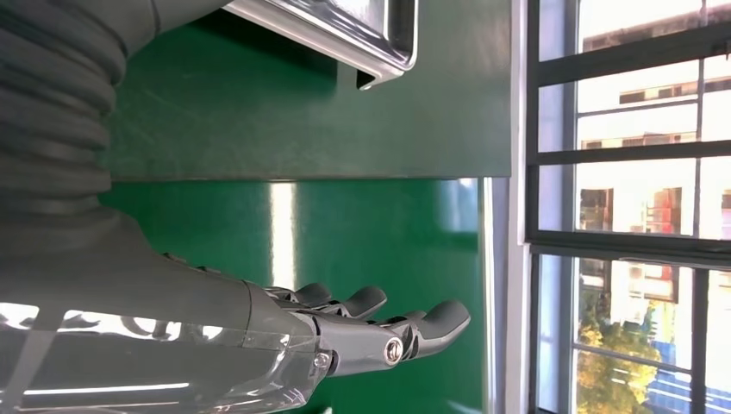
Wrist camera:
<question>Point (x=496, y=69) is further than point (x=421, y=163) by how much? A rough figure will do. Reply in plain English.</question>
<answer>The depth of point (x=496, y=69) exceeds that of point (x=421, y=163) by 15 centimetres.</answer>
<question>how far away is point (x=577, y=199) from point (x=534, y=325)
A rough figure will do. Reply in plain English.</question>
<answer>The distance separating point (x=534, y=325) and point (x=577, y=199) is roughly 106 centimetres.</answer>
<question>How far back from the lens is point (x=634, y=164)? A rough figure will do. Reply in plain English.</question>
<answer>Relative to the camera, point (x=634, y=164) sits at a depth of 260 centimetres.</answer>
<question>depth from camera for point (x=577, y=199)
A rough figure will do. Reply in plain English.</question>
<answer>Measured from the camera, point (x=577, y=199) is 284 centimetres away.</answer>
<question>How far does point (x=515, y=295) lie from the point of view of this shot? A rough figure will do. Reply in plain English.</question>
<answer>Point (x=515, y=295) has a depth from the camera of 279 centimetres.</answer>
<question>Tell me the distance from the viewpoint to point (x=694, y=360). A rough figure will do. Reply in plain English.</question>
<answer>From the viewpoint of this photo, point (x=694, y=360) is 247 centimetres away.</answer>
